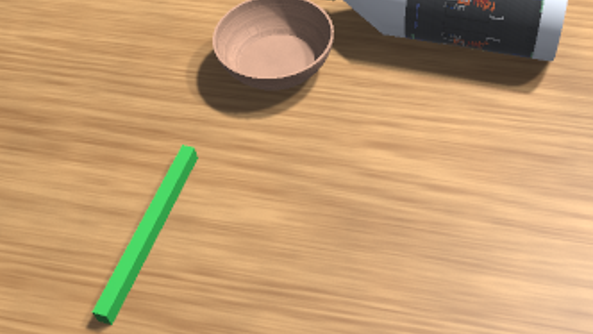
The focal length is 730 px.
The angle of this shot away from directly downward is 36 deg.
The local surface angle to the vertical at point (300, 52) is 89 deg.
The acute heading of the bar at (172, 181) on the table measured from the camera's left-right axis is 72 deg.
